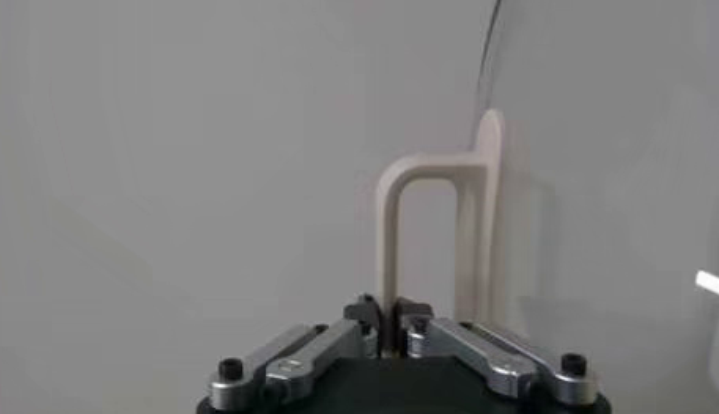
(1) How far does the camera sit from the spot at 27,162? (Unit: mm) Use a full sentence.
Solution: From the viewpoint of this photo, the spot at 27,162 is 569 mm away.
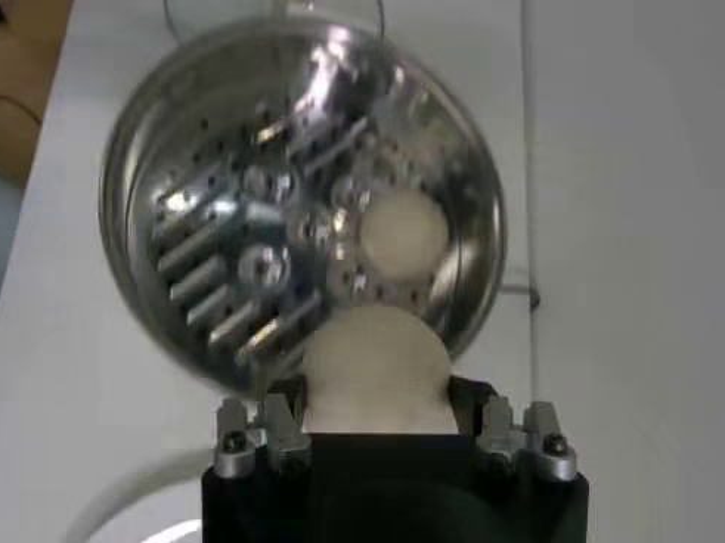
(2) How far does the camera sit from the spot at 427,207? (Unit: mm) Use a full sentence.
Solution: From the viewpoint of this photo, the spot at 427,207 is 397 mm away.
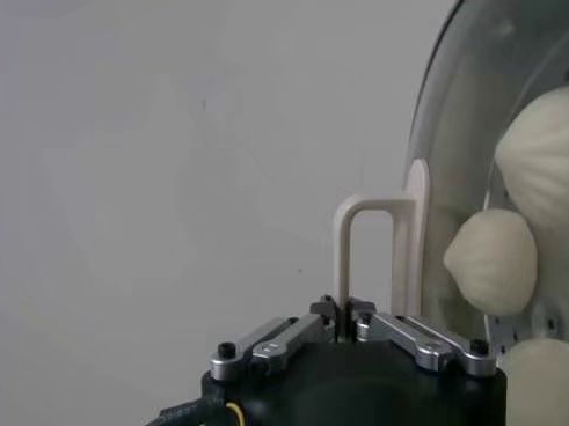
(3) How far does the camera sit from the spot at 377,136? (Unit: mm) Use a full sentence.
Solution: From the viewpoint of this photo, the spot at 377,136 is 513 mm away.
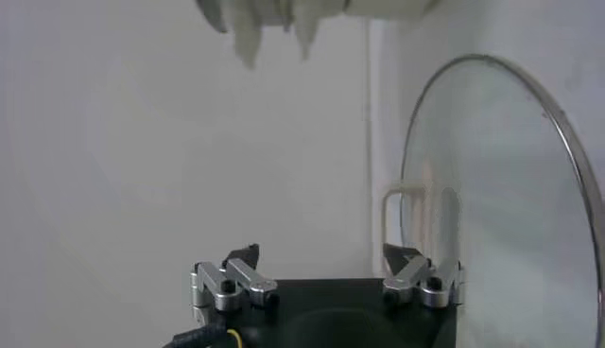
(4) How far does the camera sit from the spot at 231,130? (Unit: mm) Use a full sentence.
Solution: From the viewpoint of this photo, the spot at 231,130 is 628 mm away.
